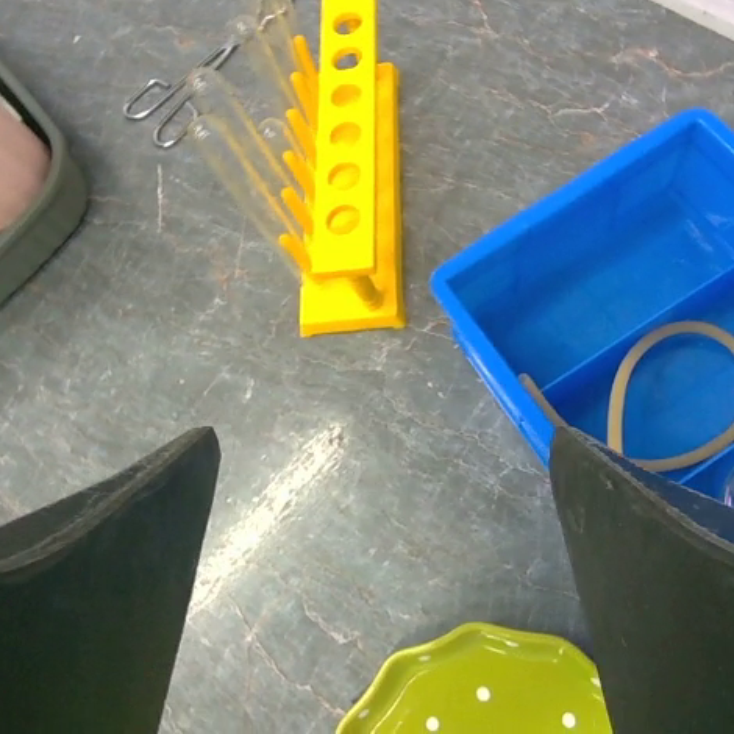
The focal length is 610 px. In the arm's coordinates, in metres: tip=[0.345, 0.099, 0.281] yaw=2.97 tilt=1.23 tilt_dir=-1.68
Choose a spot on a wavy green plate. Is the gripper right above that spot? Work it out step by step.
Wavy green plate: at (481, 678)
Spot straight below the gripper: (456, 533)
Offset right in the image ≈ 0.011 m
Offset up in the image ≈ -0.083 m
Image right, in the arm's axes = (cos(yaw), sin(yaw)) = (cos(2.97), sin(2.97)) = (-0.985, 0.171)
Image up, in the arm's axes = (-sin(yaw), cos(yaw)) = (-0.171, -0.985)
Move = offset right × image right + offset up × image up = 0.011 × (-0.985, 0.171) + (-0.083) × (-0.171, -0.985) = (0.003, 0.084) m
Target = tip + move = (0.345, 0.099) + (0.003, 0.084) = (0.348, 0.183) m
Length of the move = √(0.003² + 0.084²) = 0.084 m
Lined up (within 0.02 m)? 0.084 ≥ 0.02, so no
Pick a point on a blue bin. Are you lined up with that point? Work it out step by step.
Blue bin: at (683, 227)
Spot straight below the gripper: (456, 533)
Offset right in the image ≈ 0.168 m
Offset up in the image ≈ 0.202 m
Image right, in the arm's axes = (cos(yaw), sin(yaw)) = (cos(2.97), sin(2.97)) = (-0.985, 0.171)
Image up, in the arm's axes = (-sin(yaw), cos(yaw)) = (-0.171, -0.985)
Move = offset right × image right + offset up × image up = 0.168 × (-0.985, 0.171) + 0.202 × (-0.171, -0.985) = (-0.200, -0.170) m
Target = tip + move = (0.345, 0.099) + (-0.200, -0.170) = (0.145, -0.071) m
Length of the move = √((-0.200)² + (-0.170)²) = 0.262 m
Lined up (within 0.02 m)? 0.262 ≥ 0.02, so no
